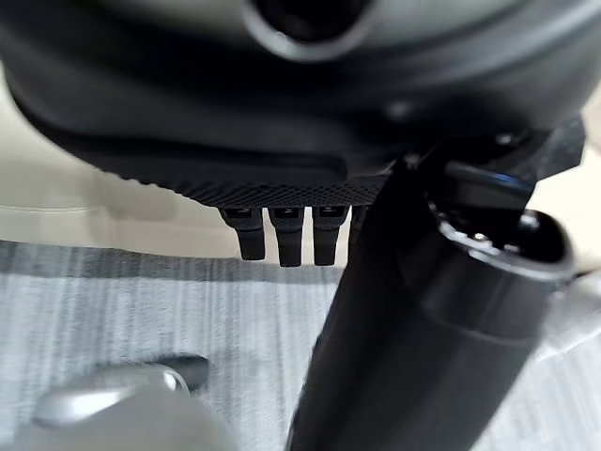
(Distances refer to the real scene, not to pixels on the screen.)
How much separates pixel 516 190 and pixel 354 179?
0.037m

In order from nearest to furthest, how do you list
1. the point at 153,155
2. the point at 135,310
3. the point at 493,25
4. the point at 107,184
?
1. the point at 493,25
2. the point at 153,155
3. the point at 107,184
4. the point at 135,310

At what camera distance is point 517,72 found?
0.145ft

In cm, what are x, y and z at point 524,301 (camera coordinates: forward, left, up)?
(4.7, -3.5, -1.1)

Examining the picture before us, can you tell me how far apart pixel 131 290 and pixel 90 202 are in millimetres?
278

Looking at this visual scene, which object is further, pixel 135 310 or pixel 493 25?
pixel 135 310

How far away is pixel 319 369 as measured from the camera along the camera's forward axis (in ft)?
0.226

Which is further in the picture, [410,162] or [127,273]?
[127,273]

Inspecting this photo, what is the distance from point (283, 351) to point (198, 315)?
207mm

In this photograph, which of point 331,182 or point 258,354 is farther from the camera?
point 258,354

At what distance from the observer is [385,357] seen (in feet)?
0.180

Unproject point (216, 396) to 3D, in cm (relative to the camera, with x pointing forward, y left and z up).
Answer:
(57.3, 19.7, -32.1)

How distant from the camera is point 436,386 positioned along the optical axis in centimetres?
5.3

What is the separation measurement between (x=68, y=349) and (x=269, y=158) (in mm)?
660

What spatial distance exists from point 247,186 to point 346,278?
1.51 inches

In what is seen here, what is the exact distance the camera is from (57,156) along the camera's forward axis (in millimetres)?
285

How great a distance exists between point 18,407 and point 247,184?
2.203 feet

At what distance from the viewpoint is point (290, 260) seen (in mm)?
183

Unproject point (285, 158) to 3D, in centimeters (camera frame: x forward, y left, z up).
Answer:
(6.0, 0.6, 1.7)

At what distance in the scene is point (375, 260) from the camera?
0.057 meters

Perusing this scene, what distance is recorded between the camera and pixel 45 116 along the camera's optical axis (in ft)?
0.173

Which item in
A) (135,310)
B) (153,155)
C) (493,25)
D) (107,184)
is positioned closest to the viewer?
(493,25)

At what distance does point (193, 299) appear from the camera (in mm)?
601
